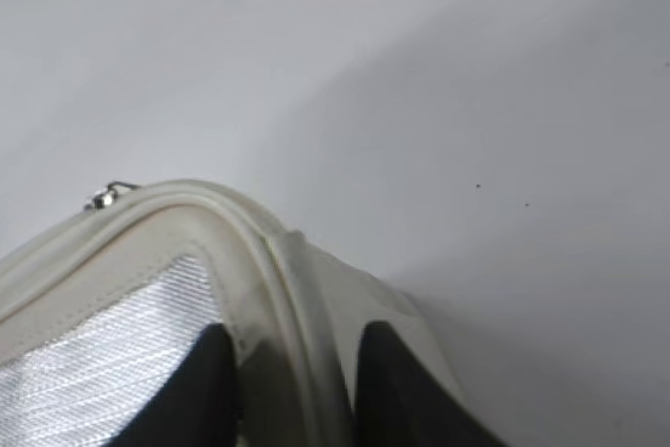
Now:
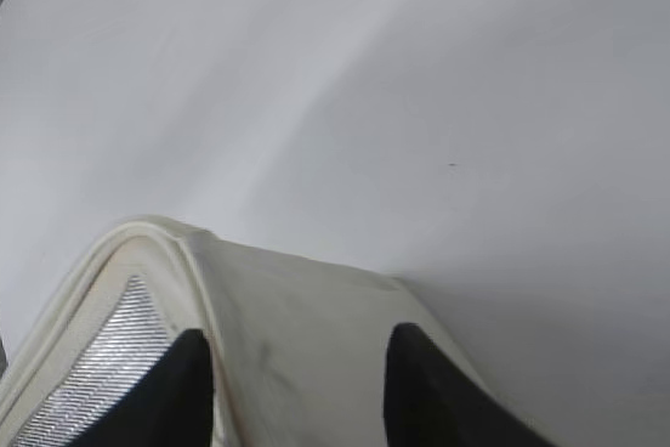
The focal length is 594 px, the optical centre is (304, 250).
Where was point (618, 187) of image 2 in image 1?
out of view
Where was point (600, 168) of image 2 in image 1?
out of view
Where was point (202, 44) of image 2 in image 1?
out of view
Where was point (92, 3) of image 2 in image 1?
out of view
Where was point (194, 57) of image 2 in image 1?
out of view
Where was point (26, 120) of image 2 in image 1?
out of view
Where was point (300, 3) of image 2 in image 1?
out of view
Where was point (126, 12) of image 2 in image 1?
out of view
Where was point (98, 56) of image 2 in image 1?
out of view
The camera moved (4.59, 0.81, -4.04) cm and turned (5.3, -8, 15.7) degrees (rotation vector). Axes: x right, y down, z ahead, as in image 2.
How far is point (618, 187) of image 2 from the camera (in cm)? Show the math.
In image 1: out of view, so can't triangulate
Depth ≈ 21.6 cm
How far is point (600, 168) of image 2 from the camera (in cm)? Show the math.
In image 1: out of view, so can't triangulate
Depth ≈ 21.9 cm
